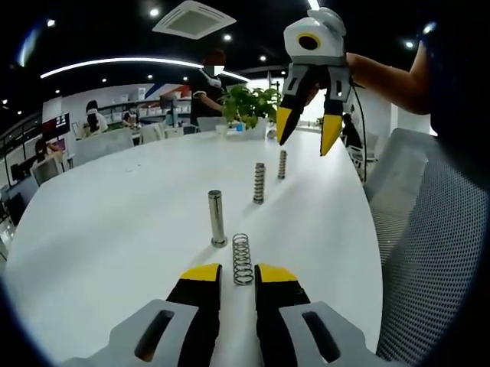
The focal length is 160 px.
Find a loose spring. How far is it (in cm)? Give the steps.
Position in the image: (241, 258)
Endpoints: (232, 259), (251, 259)
Apparent span = 251 - 232 = 19 px
Physical span ~ 1.7 cm
Distance = focal length * physical span / apparent span = 160 * 1.7 / 19 = 14.3 cm
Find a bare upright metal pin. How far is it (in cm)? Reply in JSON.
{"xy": [215, 219], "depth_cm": 14.3}
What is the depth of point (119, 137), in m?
0.909
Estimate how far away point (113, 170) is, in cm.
42.8
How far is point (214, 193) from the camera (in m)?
0.133
